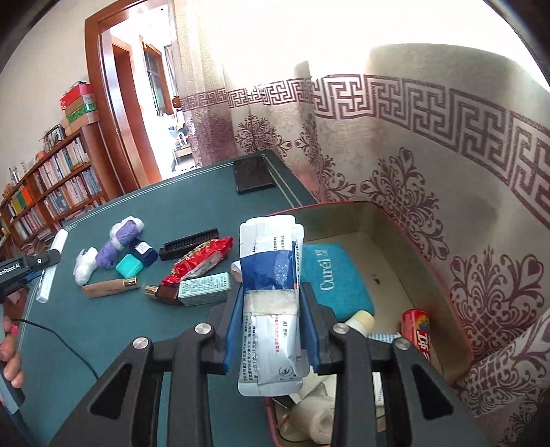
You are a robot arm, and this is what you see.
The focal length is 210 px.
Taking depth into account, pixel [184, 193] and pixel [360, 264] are 41 cm apart.
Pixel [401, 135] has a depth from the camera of 16 cm.
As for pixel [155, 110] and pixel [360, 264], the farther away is pixel [155, 110].
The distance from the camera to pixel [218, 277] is 24 cm.
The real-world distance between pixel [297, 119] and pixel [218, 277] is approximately 34 cm.
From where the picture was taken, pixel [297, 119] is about 38 cm away.
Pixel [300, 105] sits 35 cm from the camera.
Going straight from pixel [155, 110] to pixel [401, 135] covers 339 cm.
